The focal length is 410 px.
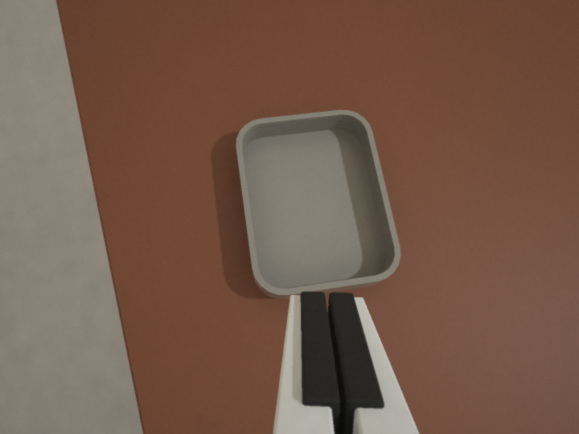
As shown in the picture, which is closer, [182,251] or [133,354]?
[133,354]

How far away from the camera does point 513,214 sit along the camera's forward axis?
315mm

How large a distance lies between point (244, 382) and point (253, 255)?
0.08 metres

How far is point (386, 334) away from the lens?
283mm

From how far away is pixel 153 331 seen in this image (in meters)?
0.28

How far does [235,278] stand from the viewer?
0.948 ft

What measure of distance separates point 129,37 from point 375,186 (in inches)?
9.37

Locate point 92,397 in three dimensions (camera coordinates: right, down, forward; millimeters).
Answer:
(-484, 442, 1010)

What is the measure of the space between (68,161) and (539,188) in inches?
47.58

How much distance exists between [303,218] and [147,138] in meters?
0.14

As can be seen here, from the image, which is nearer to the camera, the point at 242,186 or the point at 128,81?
the point at 242,186

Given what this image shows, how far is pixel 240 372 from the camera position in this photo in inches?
10.67

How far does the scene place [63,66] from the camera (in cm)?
128.1

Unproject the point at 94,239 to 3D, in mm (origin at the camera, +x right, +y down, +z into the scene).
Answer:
(-532, 63, 1126)

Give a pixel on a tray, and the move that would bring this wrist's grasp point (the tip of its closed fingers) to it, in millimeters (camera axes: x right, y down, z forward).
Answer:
(315, 203), offset (9, -43, 187)

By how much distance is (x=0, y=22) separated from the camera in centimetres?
131.6

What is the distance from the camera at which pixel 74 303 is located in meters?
1.07

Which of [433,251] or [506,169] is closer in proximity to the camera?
[433,251]
